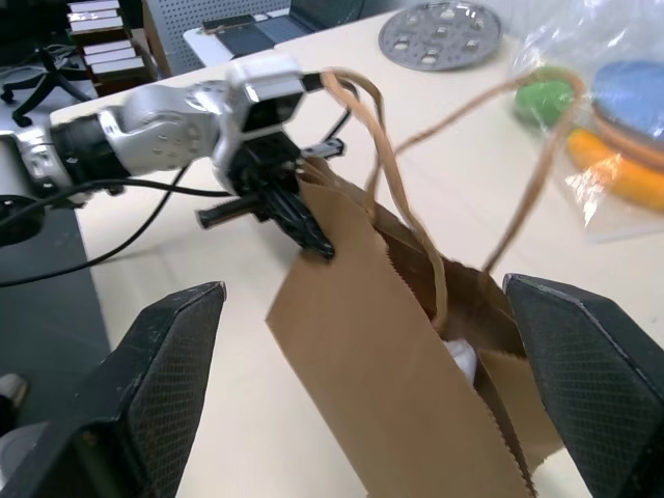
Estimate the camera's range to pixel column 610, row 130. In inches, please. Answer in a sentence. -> Looking through the camera, pixel column 610, row 130 is about 19.3 in away.
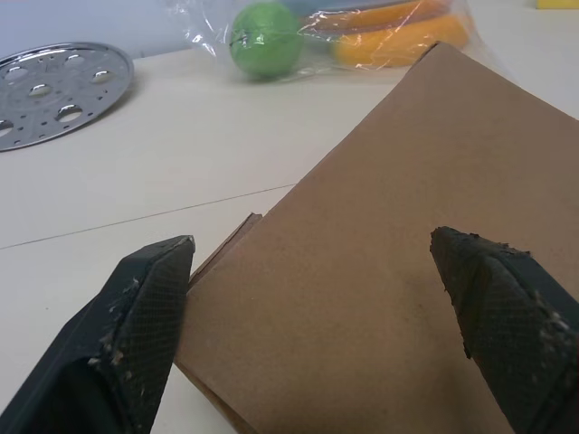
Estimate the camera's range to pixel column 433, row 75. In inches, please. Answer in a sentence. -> Looking through the camera, pixel column 433, row 75 is about 6.3 in away.
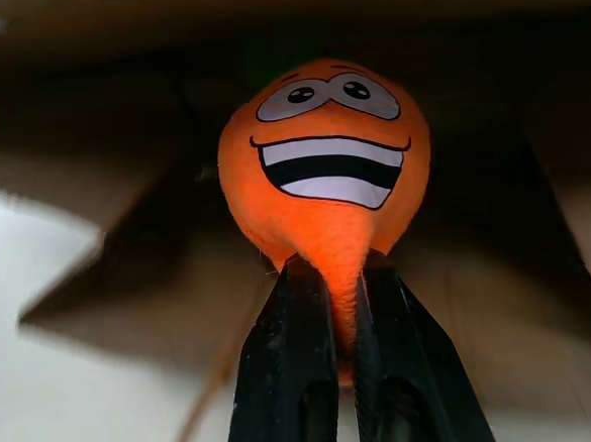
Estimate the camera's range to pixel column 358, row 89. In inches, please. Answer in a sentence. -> Looking through the camera, pixel column 358, row 89 is about 4.3 in away.
